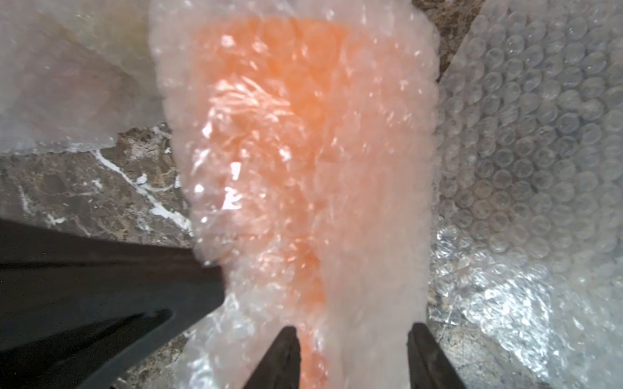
Prompt: For the surface at <51, 248> and the surface at <526, 195>, which is farther from the camera?
A) the surface at <51, 248> B) the surface at <526, 195>
Response: B)

Prompt: The surface at <29, 76> to the surface at <51, 248>, how far?
A) 26 cm B) 13 cm
Response: B)

Prompt: Distance of the surface at <548, 196> from the lens?
A) 23 cm B) 37 cm C) 14 cm
Response: C)

Prompt: Depth to the surface at <32, 74>, please.
A) 4 cm B) 6 cm C) 17 cm D) 10 cm
Response: C)

Prompt: How far is the surface at <29, 76> from where the picture was taken?
A) 99 cm B) 17 cm C) 55 cm D) 30 cm
Response: B)

